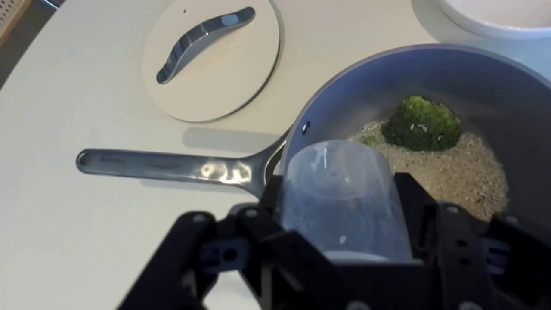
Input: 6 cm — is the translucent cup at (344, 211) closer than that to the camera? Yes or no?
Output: No
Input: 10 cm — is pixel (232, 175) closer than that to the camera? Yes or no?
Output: No
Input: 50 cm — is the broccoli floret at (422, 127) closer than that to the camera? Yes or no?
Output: Yes
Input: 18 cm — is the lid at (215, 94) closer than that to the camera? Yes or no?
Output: No
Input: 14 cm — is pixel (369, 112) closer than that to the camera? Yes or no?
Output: No
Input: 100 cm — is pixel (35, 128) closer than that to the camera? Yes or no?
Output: Yes
